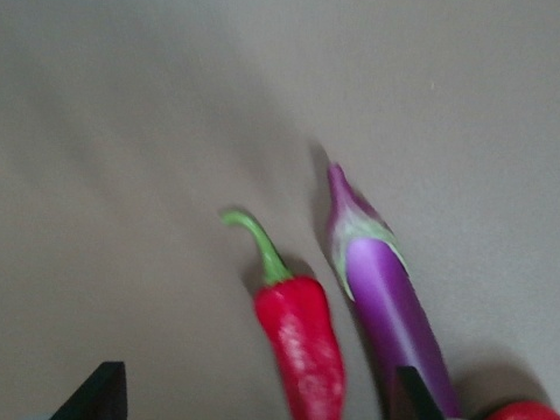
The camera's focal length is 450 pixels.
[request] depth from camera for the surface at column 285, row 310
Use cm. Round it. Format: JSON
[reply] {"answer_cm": 25}
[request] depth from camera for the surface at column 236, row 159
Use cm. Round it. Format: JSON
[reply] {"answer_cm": 26}
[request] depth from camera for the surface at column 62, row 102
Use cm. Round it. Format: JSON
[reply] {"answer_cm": 26}
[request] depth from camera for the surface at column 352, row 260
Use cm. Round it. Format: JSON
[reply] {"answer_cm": 24}
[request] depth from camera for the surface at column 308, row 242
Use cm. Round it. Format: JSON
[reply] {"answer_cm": 27}
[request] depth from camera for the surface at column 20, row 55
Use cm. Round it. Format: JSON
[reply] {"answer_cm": 25}
